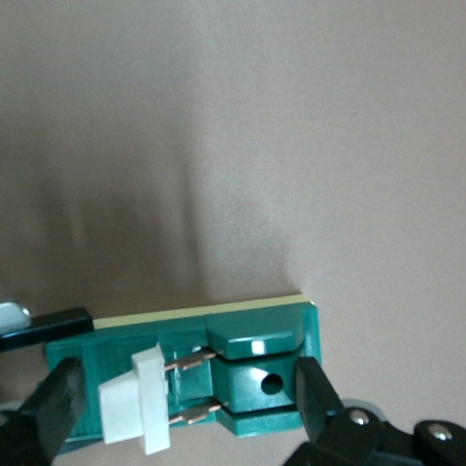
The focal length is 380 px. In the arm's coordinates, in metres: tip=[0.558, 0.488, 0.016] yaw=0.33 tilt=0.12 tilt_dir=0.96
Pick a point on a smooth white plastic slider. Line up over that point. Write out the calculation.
Smooth white plastic slider: at (131, 398)
Going straight down, the gripper lands at: (188, 371)
Gap right in the image ≈ -0.022 m
Gap up in the image ≈ 0.000 m
Image right, in the arm's axes = (cos(yaw), sin(yaw)) = (cos(0.33), sin(0.33)) = (0.946, 0.324)
Image up, in the arm's axes = (-sin(yaw), cos(yaw)) = (-0.324, 0.946)
Move = gap right · image right + gap up · image up = -0.022 · (0.946, 0.324) + 0.000 · (-0.324, 0.946) = (-0.021, -0.007) m
New position = tip + move = (0.558, 0.488) + (-0.021, -0.007) = (0.537, 0.481) m
Distance to move = √((-0.021)² + (-0.007)²) = 0.022 m
Already lined up (within 0.02 m)? 0.022 ≥ 0.02, so no
